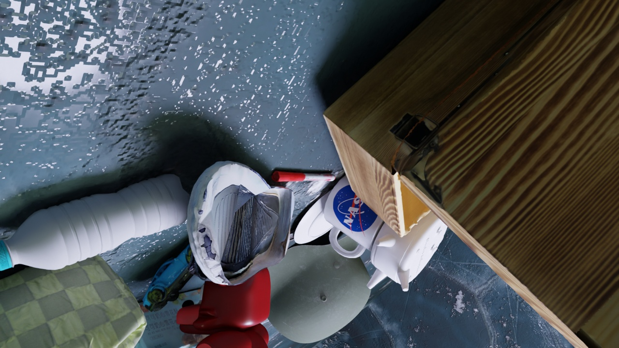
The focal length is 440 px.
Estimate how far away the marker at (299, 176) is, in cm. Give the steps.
Opposite edges: (271, 176), (335, 179)
Real size across the view ≈ 8.1 cm
Size in pixels = sqrt((335 - 271)^2 + (179 - 176)^2) = 64 px
Distance from the camera = focal length * real size / size in pixels = 440 * 8.1 / 64 = 55.7 cm
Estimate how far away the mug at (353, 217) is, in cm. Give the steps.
Opposite edges: (327, 196), (371, 248)
Real size across the view ≈ 10.2 cm
Size in pixels = sqrt((371 - 327)^2 + (248 - 196)^2) = 68 px
Distance from the camera = focal length * real size / size in pixels = 440 * 10.2 / 68 = 66.0 cm
